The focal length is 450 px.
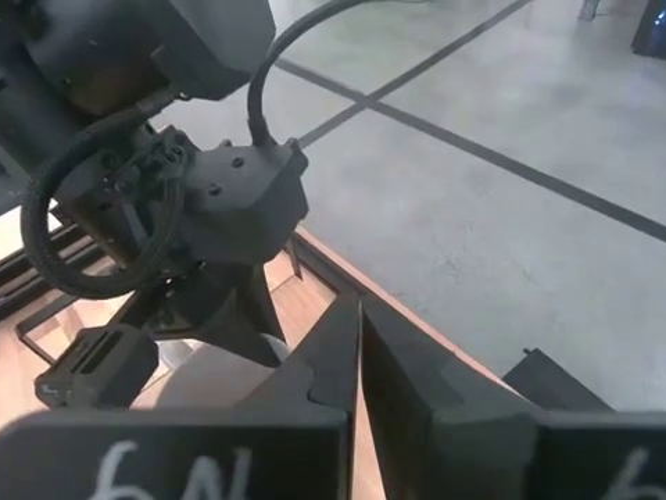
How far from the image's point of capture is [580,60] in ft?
7.793

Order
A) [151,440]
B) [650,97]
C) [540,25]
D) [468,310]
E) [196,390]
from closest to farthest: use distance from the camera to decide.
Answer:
[151,440] < [196,390] < [468,310] < [650,97] < [540,25]

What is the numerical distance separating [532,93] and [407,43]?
860 mm

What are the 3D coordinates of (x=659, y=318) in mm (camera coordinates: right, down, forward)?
(973, 205, 1362)

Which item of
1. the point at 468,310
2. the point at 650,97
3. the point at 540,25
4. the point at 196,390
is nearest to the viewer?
the point at 196,390

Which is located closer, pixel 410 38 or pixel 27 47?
pixel 27 47

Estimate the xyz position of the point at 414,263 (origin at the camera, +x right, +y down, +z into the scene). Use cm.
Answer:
(28.2, 4.6, 158.2)

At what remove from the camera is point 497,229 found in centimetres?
165.3

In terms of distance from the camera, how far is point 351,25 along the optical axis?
2958mm

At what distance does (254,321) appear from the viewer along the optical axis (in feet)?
0.861

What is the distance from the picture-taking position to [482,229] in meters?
1.659

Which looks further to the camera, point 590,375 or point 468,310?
point 468,310

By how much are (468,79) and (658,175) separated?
39.93 inches

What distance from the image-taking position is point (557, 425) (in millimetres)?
38

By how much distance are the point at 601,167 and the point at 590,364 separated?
91.4cm

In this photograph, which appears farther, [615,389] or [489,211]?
[489,211]

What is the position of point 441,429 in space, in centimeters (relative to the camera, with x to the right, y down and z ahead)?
(1.4, 2.4, 6.0)

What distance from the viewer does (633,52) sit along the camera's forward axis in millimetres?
2377

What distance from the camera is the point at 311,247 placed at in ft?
1.683

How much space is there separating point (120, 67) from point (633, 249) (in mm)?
1758

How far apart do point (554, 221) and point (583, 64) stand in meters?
1.201

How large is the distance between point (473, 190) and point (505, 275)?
0.429 meters

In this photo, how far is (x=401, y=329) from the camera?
85 mm
